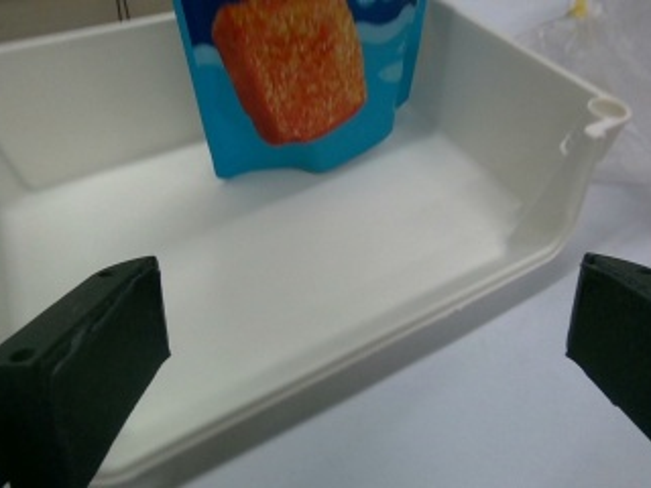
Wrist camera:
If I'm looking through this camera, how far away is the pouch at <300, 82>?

23.8 cm

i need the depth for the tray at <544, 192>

21.7 cm

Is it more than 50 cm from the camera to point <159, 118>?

no

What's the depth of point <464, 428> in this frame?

18.4 cm

